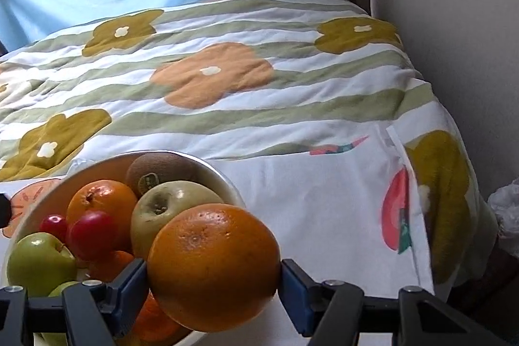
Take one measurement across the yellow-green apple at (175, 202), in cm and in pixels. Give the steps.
Physical span ~ 5.8 cm
Edge pixels: (130, 236), (201, 184)
Apparent span = sqrt((201 - 130)**2 + (236 - 184)**2) = 88 px
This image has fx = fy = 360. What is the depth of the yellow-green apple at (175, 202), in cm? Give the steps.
Distance = focal length * physical span / apparent span = 360 * 5.8 / 88 = 23.7 cm
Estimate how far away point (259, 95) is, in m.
0.725
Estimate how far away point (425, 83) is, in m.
0.603
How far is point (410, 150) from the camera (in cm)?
51.5
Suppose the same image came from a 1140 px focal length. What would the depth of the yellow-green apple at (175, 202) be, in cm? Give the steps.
Distance = focal length * physical span / apparent span = 1140 * 5.8 / 88 = 75.1 cm
